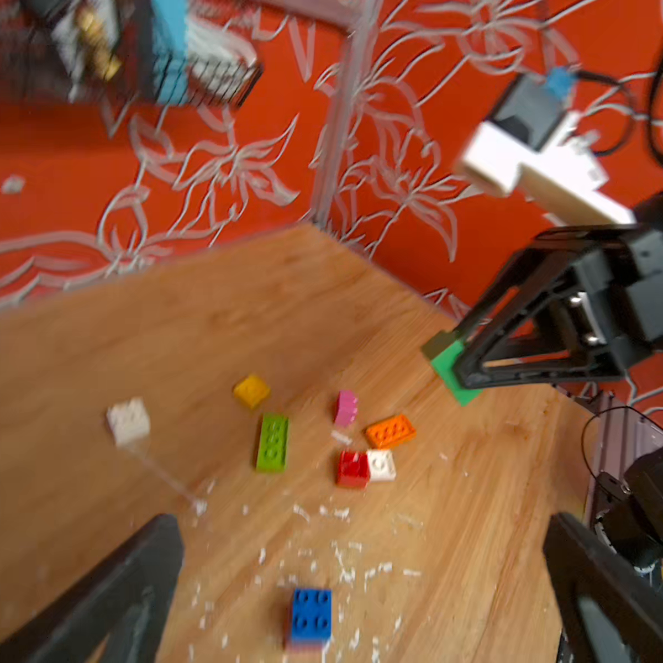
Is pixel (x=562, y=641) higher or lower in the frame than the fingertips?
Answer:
lower
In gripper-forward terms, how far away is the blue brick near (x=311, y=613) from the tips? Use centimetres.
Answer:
10.8 cm
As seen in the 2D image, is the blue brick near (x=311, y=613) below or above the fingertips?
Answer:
below
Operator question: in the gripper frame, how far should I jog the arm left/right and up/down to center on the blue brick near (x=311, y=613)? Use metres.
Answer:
left: 0.040 m; down: 0.249 m
